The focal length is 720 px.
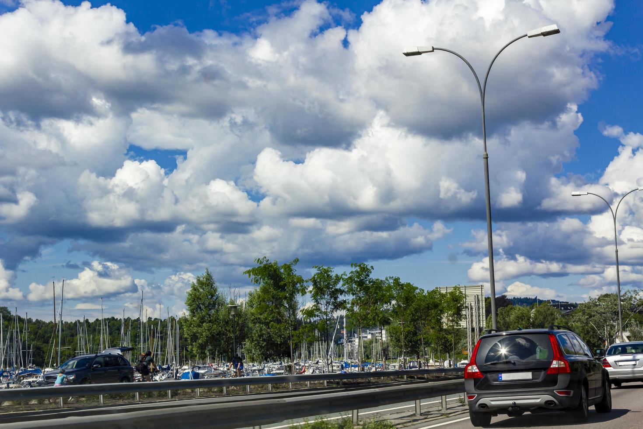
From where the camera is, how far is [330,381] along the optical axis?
106 feet

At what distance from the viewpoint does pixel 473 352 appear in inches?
520

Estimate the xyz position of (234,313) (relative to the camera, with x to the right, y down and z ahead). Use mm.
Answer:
(-5275, 5992, 44031)

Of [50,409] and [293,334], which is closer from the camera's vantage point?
[50,409]

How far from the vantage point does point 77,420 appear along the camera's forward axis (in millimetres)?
6238

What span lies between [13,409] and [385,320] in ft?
119

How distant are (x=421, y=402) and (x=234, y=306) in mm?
24417

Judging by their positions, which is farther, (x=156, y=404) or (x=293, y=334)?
(x=293, y=334)

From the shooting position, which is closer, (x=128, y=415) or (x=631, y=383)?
(x=128, y=415)

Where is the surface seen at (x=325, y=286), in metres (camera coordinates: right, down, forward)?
(0.27, 4.71, 47.16)

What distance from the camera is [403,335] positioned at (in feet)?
216

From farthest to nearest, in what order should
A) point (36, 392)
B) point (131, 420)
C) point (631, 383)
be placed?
point (631, 383)
point (36, 392)
point (131, 420)

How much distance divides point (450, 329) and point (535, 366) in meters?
58.6

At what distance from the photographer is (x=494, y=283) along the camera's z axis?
820 inches

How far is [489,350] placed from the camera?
42.0 ft

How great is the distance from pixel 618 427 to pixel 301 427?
5343mm

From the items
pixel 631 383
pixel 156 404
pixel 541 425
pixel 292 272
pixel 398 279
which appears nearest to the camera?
pixel 541 425

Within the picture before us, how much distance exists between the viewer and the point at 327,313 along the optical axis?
156 feet

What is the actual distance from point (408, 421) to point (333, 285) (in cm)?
3320

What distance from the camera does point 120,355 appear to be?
102 ft

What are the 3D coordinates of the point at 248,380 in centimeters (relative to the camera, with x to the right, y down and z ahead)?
(-220, 501, 2189)

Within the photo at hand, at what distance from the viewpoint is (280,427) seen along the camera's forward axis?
11391 millimetres

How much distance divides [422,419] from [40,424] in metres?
10.4
